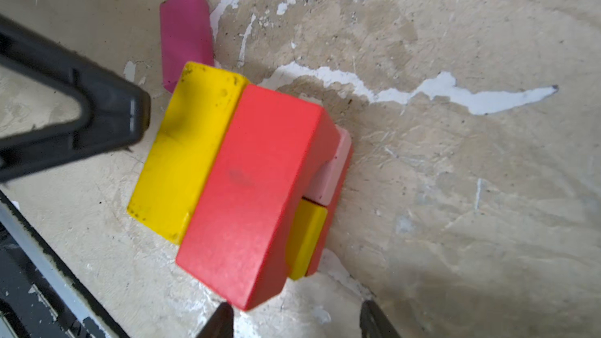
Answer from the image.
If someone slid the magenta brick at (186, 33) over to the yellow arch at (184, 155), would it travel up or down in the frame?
down
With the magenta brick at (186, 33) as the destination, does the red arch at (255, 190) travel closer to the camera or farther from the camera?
farther
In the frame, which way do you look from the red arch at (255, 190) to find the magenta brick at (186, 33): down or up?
up
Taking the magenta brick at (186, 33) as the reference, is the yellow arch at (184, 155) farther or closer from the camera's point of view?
closer
